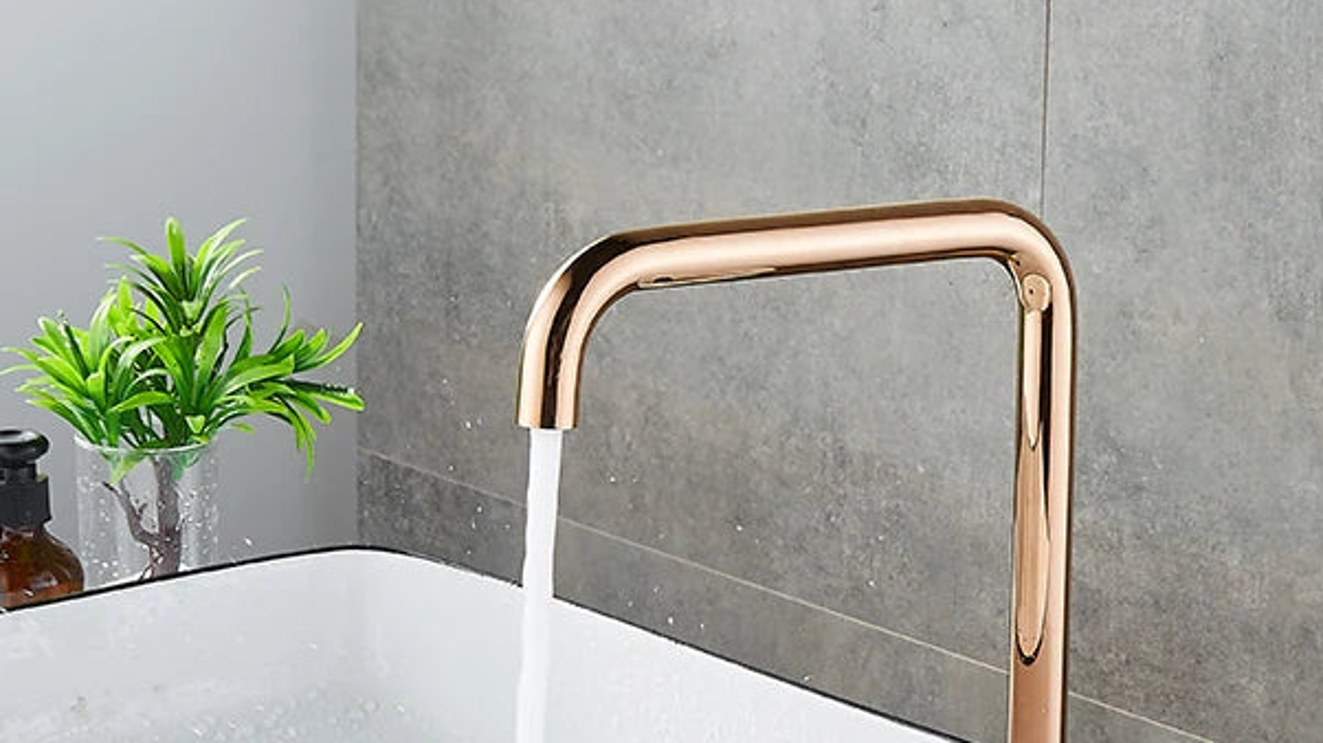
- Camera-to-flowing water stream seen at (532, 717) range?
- It's roughly 1.83 m from the lens.
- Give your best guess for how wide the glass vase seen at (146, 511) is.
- Probably around 0.07 m.
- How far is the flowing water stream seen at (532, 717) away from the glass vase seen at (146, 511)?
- roughly 0.47 m
